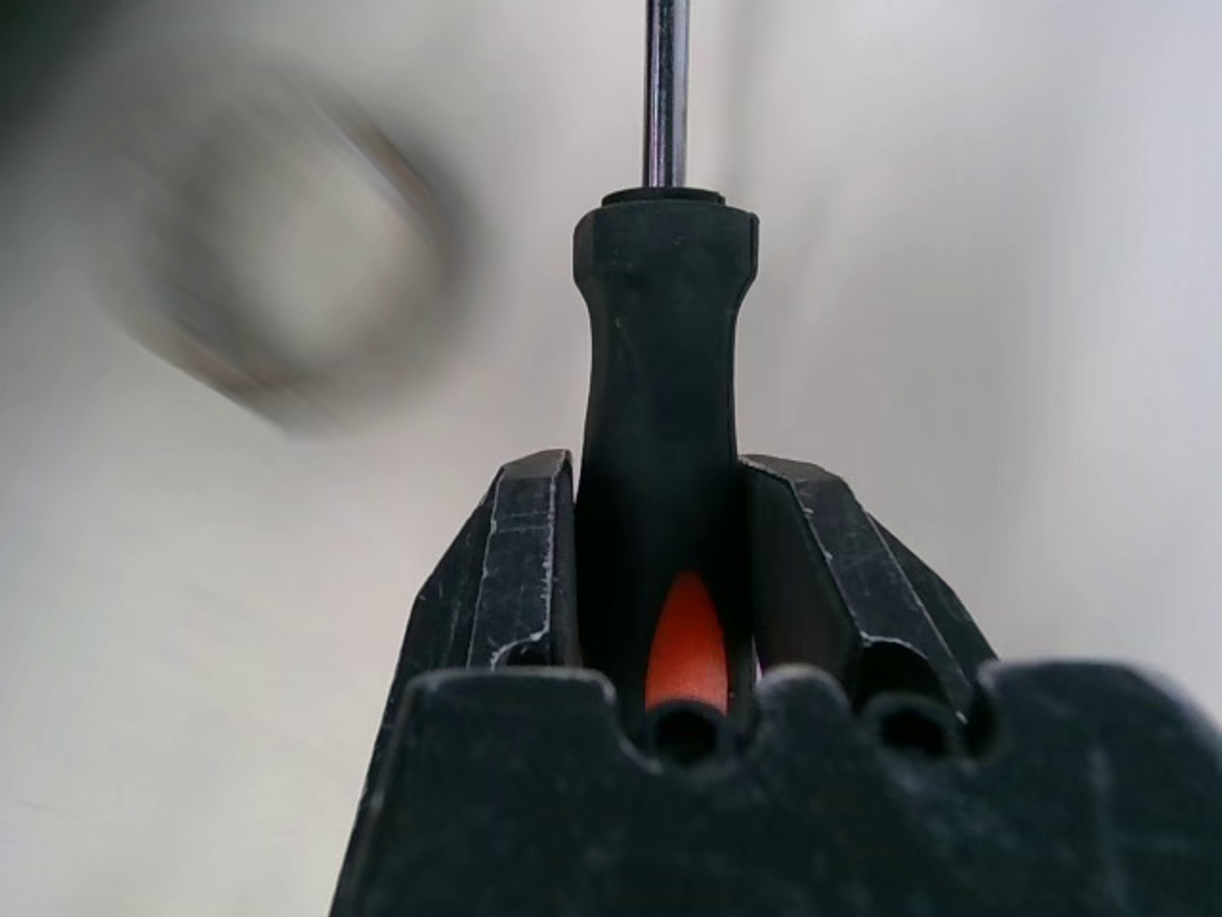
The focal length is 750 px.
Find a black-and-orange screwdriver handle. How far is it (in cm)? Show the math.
Pixel: (663, 256)
Endpoints: (583, 453), (736, 453)
Size in pixels = 736 - 583 = 153 px
Real size: about 2.0 cm
Distance from the camera = focal length * real size / size in pixels = 750 * 2.0 / 153 = 9.8 cm
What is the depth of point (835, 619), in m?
0.07
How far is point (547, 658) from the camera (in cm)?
6.1
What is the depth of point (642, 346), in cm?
9.3
